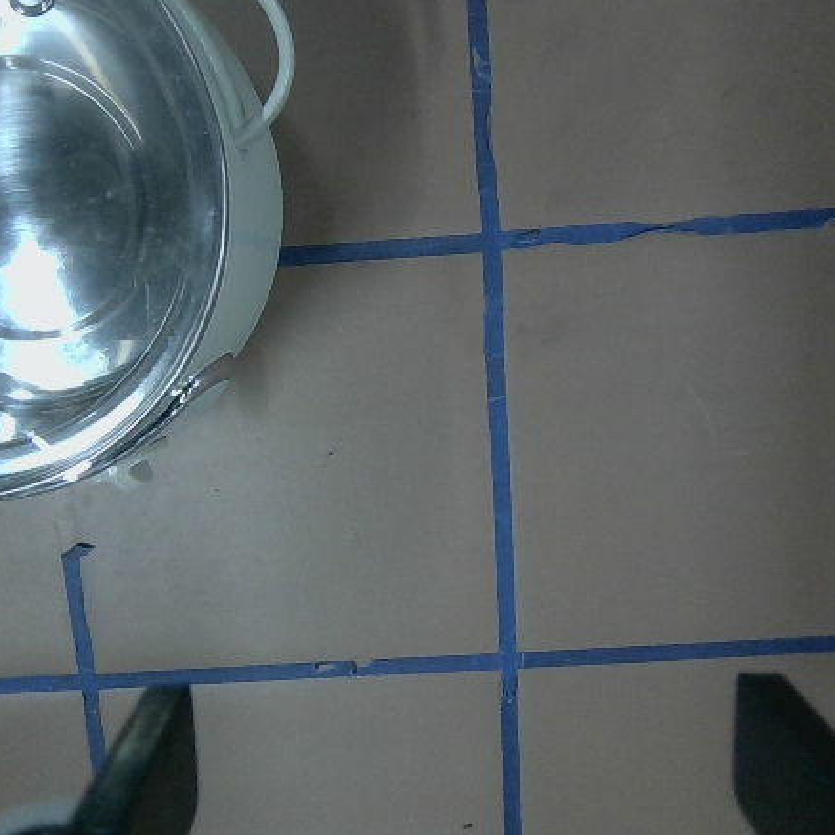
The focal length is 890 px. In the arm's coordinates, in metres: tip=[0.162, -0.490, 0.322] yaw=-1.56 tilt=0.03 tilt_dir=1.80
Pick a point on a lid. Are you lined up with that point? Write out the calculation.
Lid: pixel (92, 321)
Spot straight below the gripper: (432, 414)
Offset right in the picture ~ -0.153 m
Offset up in the picture ~ 0.058 m
Picture right, in the arm's axes = (cos(yaw), sin(yaw)) = (cos(-1.56), sin(-1.56)) = (0.011, -1.000)
Picture up, in the arm's axes = (-sin(yaw), cos(yaw)) = (1.000, 0.011)
Move = offset right * picture right + offset up * picture up = -0.153 * (0.011, -1.000) + 0.058 * (1.000, 0.011) = (0.056, 0.154) m
Goal = tip + move = (0.162, -0.490) + (0.056, 0.154) = (0.218, -0.336) m
Distance to move = sqrt(0.056**2 + 0.154**2) = 0.164 m
Lined up (within 0.02 m)? 0.164 >= 0.02, so no
